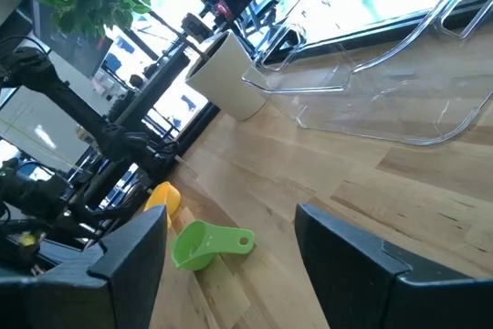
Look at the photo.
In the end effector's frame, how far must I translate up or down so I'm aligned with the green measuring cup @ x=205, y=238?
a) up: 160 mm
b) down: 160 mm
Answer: b)
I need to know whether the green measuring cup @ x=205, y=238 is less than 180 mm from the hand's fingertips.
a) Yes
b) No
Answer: b)
